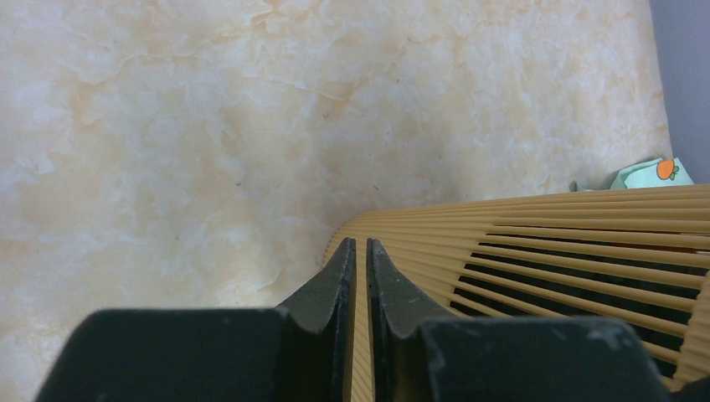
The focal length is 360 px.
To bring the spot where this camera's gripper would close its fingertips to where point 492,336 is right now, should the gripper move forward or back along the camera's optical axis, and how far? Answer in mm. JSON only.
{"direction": "back", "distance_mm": 112}

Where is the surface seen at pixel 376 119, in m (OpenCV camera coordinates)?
(0.015, -0.081, 0.358)

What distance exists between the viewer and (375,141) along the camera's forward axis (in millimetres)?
358

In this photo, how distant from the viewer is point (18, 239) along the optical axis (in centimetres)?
24.7

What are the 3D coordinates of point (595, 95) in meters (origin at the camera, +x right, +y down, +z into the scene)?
(0.324, -0.145, 0.494)

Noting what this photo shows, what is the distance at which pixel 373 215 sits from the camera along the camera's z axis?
1.054 ft

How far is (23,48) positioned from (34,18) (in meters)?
0.02

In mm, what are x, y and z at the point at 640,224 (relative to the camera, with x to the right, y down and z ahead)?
(107, 9, 138)

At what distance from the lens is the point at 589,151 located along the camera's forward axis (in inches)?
19.28

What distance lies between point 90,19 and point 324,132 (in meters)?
0.19

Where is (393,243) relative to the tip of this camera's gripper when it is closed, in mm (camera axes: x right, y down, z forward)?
(22, 10, 100)

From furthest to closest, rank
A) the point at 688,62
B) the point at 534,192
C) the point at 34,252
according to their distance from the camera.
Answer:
the point at 688,62
the point at 534,192
the point at 34,252

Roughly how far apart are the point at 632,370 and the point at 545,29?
1.725 ft

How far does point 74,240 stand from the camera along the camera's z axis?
259mm

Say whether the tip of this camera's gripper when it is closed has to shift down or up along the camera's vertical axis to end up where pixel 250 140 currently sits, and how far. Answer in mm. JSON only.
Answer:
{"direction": "up", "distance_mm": 71}

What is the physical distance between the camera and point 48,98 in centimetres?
25.3

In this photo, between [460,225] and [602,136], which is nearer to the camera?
[460,225]

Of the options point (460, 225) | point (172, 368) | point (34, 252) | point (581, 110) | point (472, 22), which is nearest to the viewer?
point (172, 368)

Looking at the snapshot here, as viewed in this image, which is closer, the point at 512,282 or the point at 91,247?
the point at 512,282

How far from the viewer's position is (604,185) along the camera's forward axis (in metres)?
0.50

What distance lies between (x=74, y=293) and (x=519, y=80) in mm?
486

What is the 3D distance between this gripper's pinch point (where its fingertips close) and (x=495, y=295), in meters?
0.07

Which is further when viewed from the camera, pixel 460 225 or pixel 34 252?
pixel 34 252

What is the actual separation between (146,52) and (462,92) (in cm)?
30.5

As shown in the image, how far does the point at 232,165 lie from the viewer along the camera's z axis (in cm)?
30.3

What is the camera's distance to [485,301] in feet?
0.54

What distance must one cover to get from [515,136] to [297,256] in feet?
0.96
